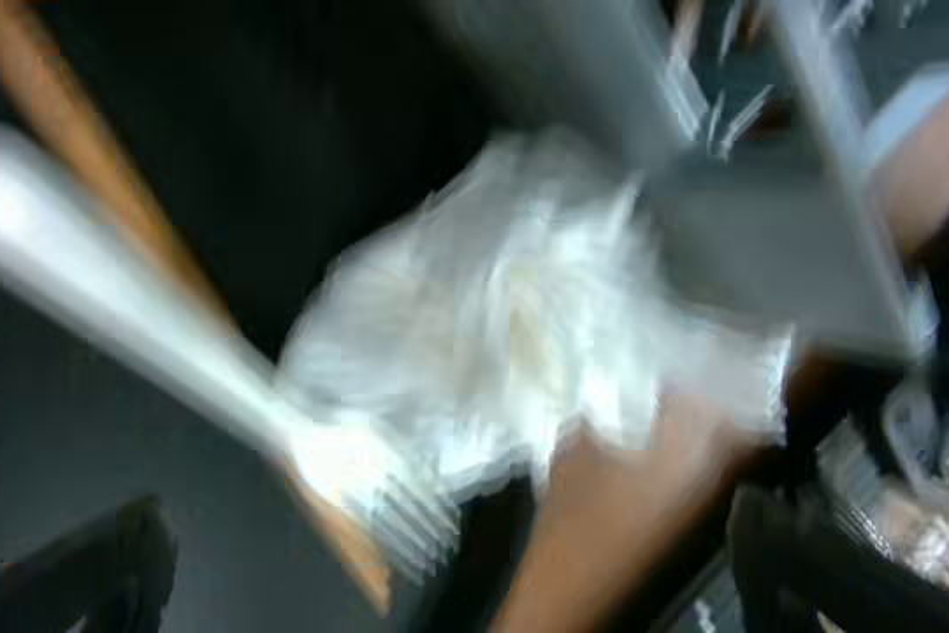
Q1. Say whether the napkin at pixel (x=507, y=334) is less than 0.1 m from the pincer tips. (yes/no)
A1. yes

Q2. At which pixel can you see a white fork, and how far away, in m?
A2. (x=104, y=299), 0.15 m

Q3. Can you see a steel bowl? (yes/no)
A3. no

